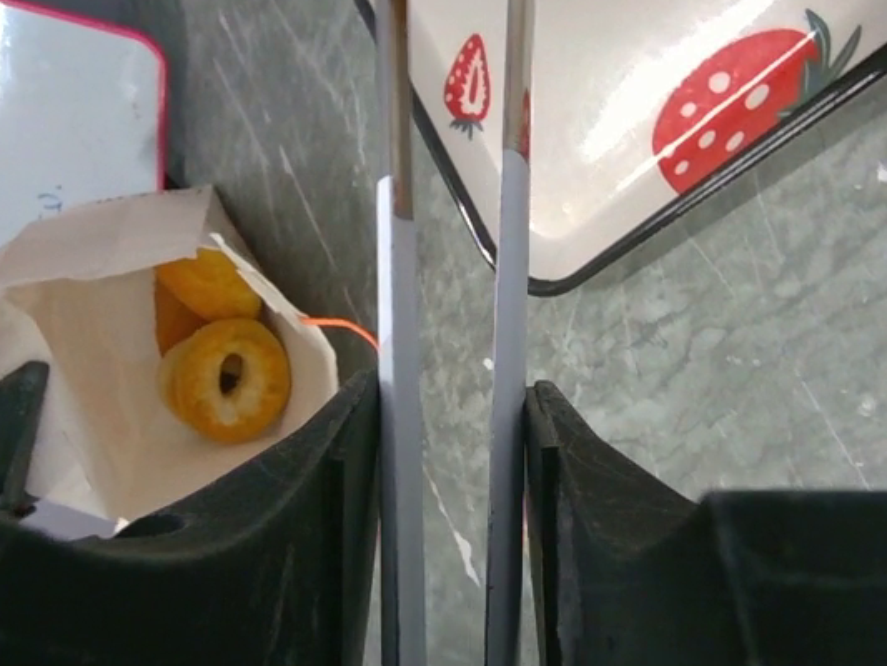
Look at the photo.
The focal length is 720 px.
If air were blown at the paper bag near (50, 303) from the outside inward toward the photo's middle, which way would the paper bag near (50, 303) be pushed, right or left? right
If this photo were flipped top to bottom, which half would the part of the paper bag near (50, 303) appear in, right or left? left
